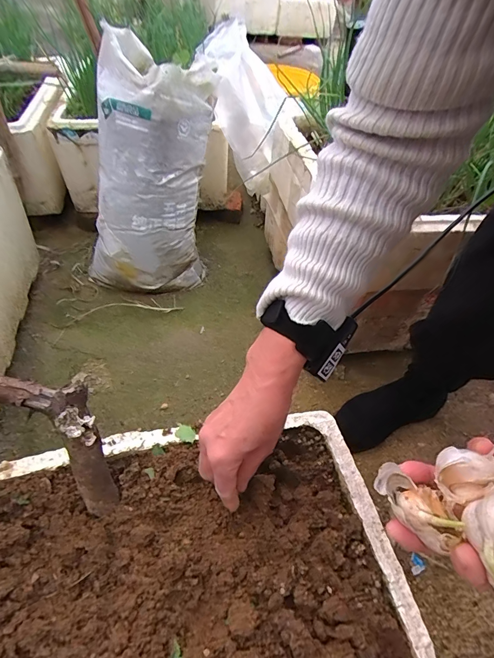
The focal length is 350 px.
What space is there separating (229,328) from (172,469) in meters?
0.459

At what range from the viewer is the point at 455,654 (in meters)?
0.460

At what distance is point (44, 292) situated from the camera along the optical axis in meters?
0.834

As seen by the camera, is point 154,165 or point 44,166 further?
point 44,166

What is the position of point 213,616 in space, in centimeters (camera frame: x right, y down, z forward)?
(-2.9, 25.3, 31.0)

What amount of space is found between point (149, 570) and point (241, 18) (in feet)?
4.042

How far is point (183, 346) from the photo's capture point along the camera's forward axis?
775mm

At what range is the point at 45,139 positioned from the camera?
848 mm

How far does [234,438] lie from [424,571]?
0.432 meters

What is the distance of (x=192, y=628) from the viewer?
0.301 m

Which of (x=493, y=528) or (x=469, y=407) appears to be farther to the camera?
(x=469, y=407)

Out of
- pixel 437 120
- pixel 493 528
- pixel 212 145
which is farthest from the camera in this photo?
pixel 212 145

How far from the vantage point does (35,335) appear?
0.759 m

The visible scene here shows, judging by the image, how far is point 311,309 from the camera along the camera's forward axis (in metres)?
0.294

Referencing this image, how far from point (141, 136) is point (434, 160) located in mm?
550

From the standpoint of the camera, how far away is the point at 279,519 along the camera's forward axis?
0.378 m

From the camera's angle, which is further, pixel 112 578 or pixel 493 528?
pixel 112 578

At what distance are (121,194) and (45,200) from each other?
0.363 metres

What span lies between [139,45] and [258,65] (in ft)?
0.944

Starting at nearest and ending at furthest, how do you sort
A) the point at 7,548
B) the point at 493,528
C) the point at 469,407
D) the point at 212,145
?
the point at 493,528, the point at 7,548, the point at 469,407, the point at 212,145

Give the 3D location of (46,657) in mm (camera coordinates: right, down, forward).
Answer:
(-156, 255, 274)

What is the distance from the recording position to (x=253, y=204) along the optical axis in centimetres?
113.5

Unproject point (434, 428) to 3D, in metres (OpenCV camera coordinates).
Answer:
(0.356, 0.190, 0.670)
